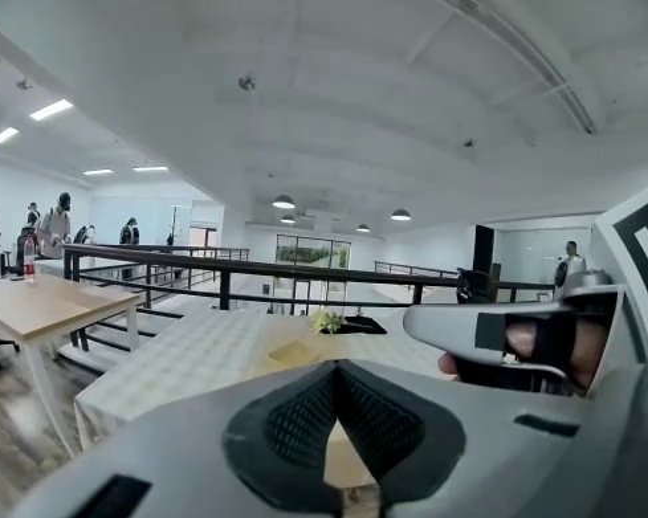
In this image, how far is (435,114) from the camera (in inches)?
106.28

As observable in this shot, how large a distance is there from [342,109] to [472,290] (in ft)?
11.435

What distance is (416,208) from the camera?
6.067 m

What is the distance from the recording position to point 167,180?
189.29 inches

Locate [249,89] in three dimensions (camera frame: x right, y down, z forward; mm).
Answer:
(-845, -1896, 1789)

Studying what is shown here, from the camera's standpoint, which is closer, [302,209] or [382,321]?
[382,321]

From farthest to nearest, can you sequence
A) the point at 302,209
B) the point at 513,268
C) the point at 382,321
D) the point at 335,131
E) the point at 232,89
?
the point at 302,209 > the point at 513,268 > the point at 335,131 > the point at 232,89 > the point at 382,321

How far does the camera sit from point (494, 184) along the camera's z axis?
3656mm

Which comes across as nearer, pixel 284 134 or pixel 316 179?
pixel 284 134

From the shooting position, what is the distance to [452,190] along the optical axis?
4783 mm

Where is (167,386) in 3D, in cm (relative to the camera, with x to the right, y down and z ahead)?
(-39.0, 31.3, 37.6)

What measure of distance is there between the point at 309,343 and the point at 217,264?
80.8cm

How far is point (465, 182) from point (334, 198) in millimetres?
3968

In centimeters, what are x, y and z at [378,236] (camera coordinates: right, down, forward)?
(207.7, -87.0, 747.9)

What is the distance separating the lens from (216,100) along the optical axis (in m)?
2.725

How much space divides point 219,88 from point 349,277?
3659 millimetres

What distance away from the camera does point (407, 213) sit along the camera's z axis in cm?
476.2

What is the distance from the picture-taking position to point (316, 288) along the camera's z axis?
8376mm

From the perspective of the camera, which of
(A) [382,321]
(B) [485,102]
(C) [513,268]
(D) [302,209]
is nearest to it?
(A) [382,321]

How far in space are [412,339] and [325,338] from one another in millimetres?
420

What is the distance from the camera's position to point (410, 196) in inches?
227.66

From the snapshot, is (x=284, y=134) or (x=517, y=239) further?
(x=517, y=239)

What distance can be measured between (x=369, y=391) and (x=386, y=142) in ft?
15.109
